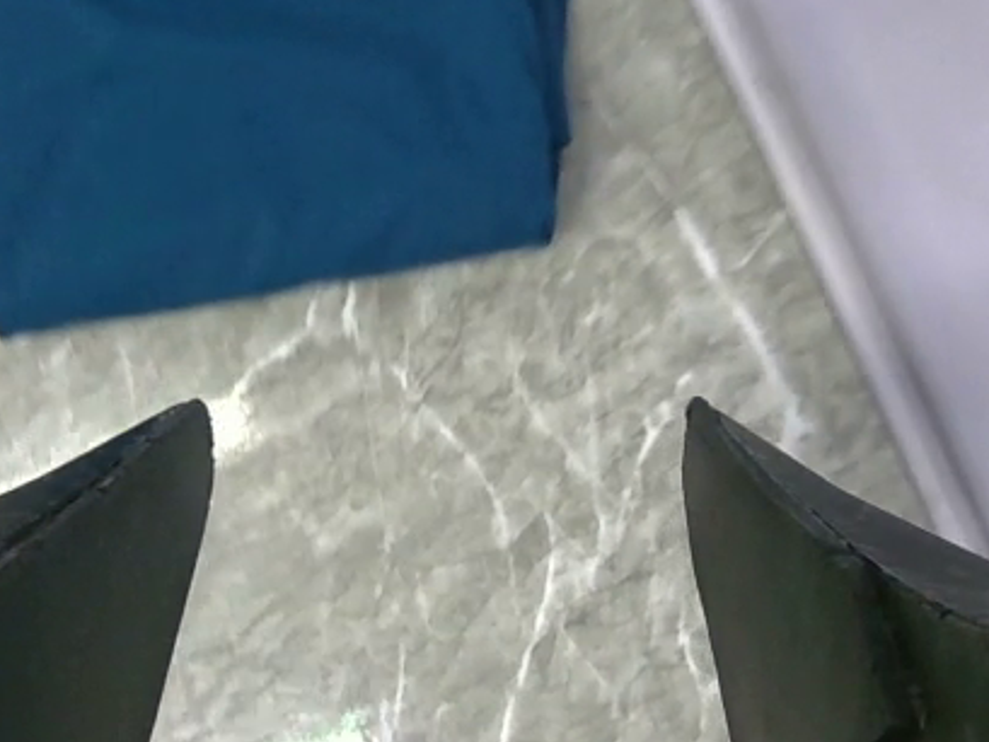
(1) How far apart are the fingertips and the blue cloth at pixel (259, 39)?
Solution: Estimated at 261 mm.
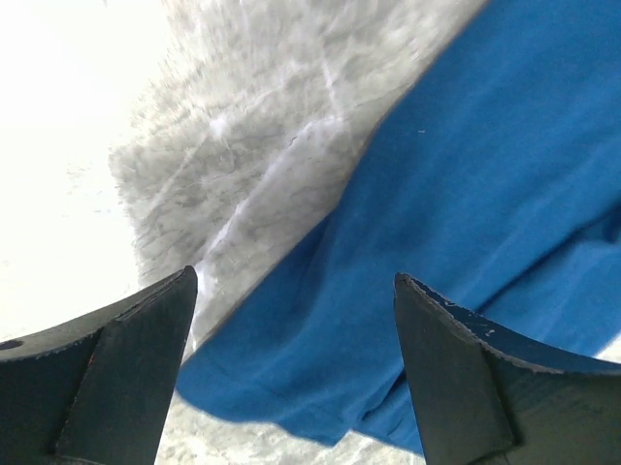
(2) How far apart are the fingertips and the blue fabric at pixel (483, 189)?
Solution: Estimated at 98 mm.
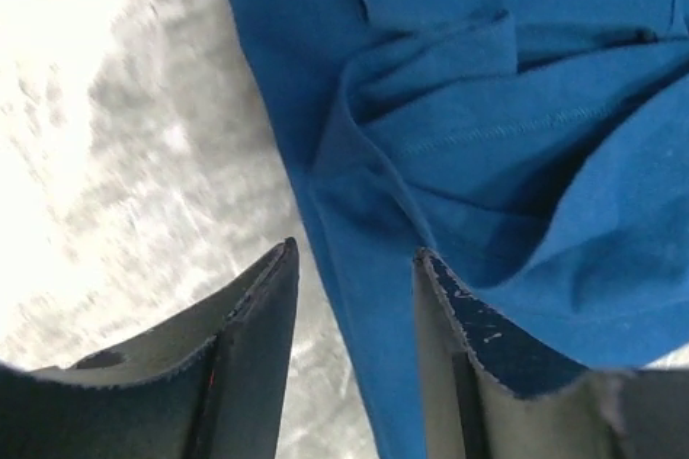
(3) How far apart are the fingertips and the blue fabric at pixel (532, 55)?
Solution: Estimated at 106 mm.
